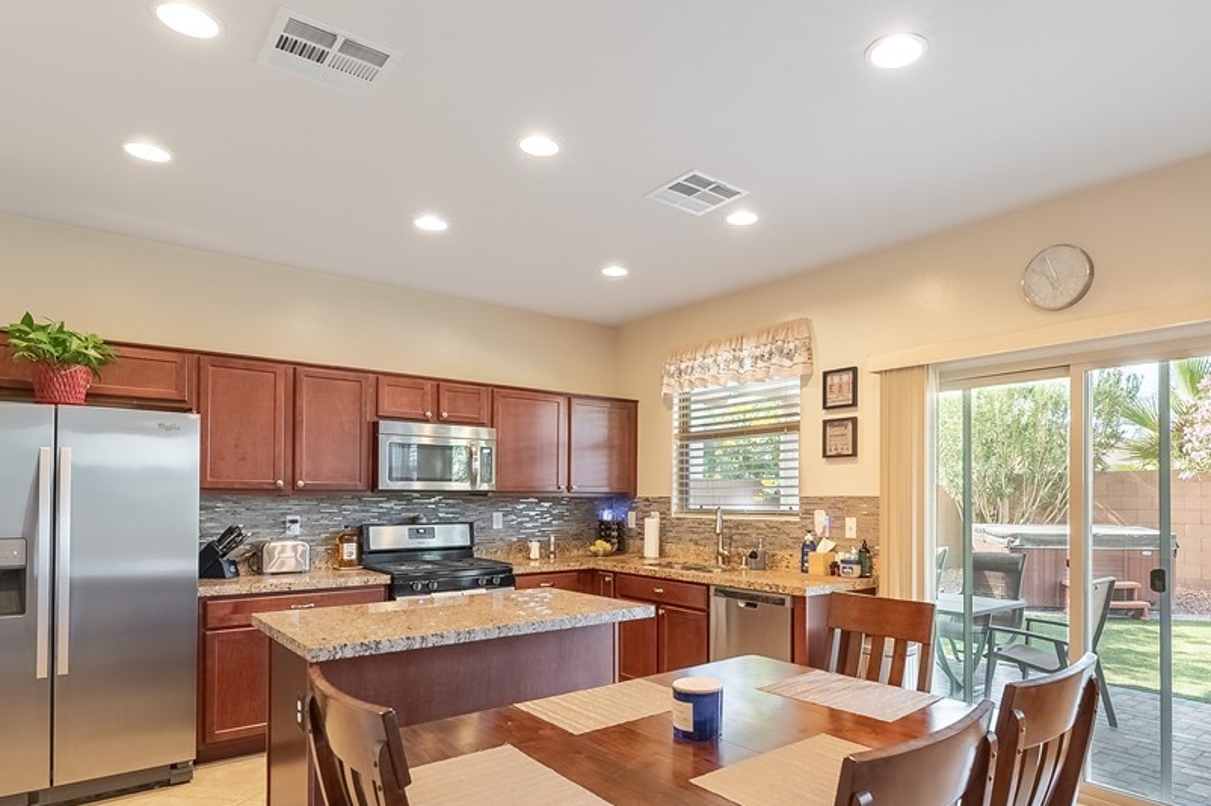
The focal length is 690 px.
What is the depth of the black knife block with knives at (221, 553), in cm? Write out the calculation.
Edges: (233, 524), (232, 578)
True size ≈ 30.3 cm
Size in pixels = √((233 − 232)² + (578 − 524)²) = 54 px
Distance from the camera = focal length × true size / size in pixels = 690 × 30.3 / 54 = 387.2 cm
